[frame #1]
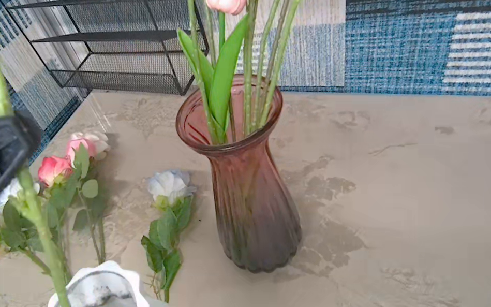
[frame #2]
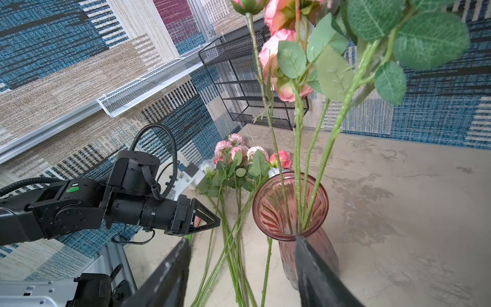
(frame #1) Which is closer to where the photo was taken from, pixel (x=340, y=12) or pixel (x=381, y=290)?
Going with pixel (x=381, y=290).
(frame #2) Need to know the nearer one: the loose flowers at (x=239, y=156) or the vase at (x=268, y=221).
The vase, I think.
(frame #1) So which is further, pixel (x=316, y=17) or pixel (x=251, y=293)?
pixel (x=316, y=17)
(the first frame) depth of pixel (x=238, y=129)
Looks like 366 millimeters.
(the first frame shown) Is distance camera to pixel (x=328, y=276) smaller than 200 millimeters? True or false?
false
